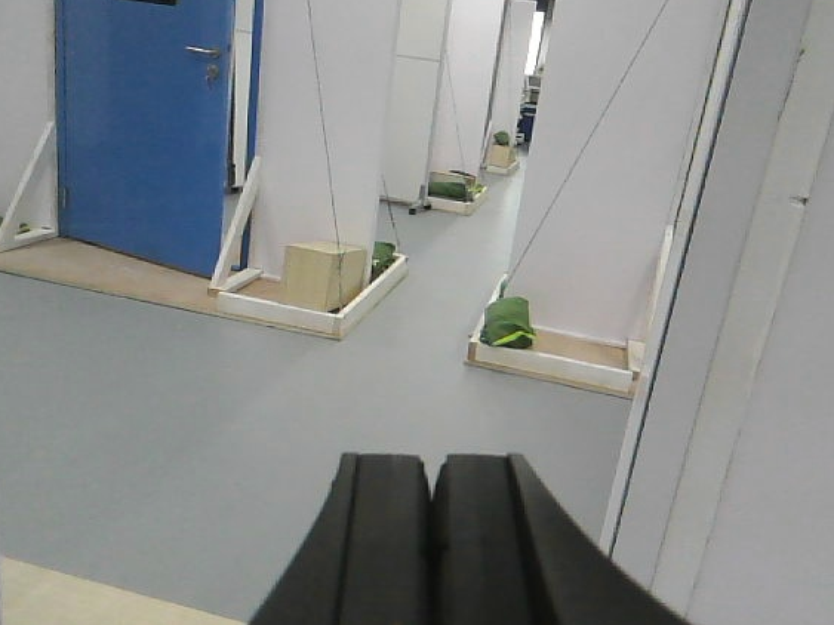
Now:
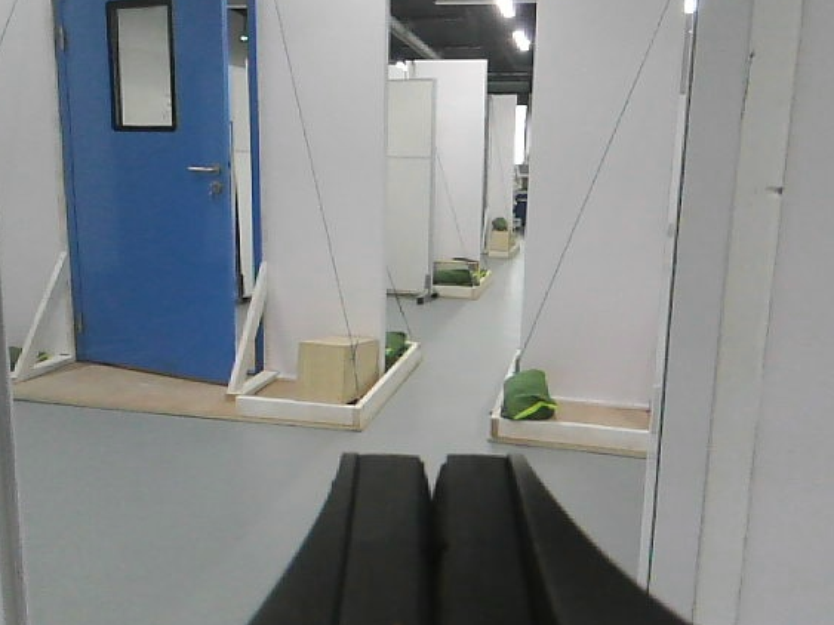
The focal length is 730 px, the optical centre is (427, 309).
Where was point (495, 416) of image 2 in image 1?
[474, 340]
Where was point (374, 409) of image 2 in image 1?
[355, 319]
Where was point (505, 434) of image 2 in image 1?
[482, 359]
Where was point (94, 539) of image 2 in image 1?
[67, 421]
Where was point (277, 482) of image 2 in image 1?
[253, 382]
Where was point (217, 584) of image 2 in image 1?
[186, 477]
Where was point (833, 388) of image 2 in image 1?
[822, 406]
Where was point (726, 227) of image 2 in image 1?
[743, 232]
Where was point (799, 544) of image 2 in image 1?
[761, 548]
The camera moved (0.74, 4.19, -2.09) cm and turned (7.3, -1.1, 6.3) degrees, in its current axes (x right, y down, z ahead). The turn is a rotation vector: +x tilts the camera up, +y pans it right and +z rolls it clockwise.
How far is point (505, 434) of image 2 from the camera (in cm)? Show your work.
Match in image 1: (482, 359)
Lens distortion: small
Without the rotation = (482, 359) rotated by (-7.3, 1.1, -6.3) degrees = (508, 446)
Shift in y = 446 - 434 = 12 px
Pixels from centre = 446 - 309 = 137 px
Depth = (focal length × move down - pixels from centre × move ahead) / shift = (730 × 4.19 - 137 × (-2.09)) / 12 = (3058.7 - (-286.33)) / 12 = 3345.03 / 12 = 278.8 cm
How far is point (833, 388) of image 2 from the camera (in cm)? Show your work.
Match in image 1: (822, 406)
Lens distortion: small
Without the rotation = (822, 406) rotated by (-7.3, 1.1, -6.3) degrees = (863, 457)
Shift in y = 457 - 388 = 69 px
Pixels from centre = 457 - 309 = 148 px
Depth = (focal length × move down - pixels from centre × move ahead) / shift = (730 × 4.19 - 148 × (-2.09)) / 69 = (3058.7 - (-309.32)) / 69 = 3368.02 / 69 = 48.8 cm
